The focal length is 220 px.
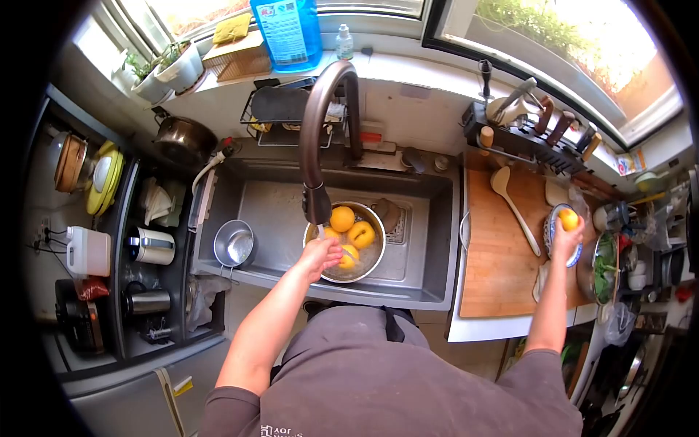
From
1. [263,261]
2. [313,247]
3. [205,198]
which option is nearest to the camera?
[313,247]

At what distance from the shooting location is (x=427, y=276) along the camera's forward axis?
0.723 m

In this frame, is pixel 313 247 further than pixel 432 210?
No

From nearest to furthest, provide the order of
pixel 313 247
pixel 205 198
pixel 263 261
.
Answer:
1. pixel 313 247
2. pixel 205 198
3. pixel 263 261

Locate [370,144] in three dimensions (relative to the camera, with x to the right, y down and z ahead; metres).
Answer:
(0.022, -0.214, 0.583)

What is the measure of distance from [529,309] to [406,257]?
46.4 cm

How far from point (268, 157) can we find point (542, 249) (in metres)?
0.901

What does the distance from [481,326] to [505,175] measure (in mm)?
437

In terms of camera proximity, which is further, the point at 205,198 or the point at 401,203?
the point at 401,203

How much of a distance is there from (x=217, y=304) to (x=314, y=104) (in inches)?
58.02

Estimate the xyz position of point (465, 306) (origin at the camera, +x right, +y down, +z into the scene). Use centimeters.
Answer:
(27.3, 22.0, 52.2)

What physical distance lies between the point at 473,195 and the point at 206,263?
0.830 m

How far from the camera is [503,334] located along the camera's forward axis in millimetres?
511

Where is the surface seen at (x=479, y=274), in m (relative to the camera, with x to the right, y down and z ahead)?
(0.313, 0.138, 0.535)

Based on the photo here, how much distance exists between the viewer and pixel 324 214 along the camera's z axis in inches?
14.64

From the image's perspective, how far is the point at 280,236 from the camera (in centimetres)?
79.0

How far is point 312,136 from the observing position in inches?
9.59

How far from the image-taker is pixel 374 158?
2.036 ft

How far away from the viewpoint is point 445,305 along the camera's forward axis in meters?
0.549

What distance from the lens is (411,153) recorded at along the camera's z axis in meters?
0.574

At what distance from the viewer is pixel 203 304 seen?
0.985 meters

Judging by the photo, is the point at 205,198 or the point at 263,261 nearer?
the point at 205,198

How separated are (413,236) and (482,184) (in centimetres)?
31.3
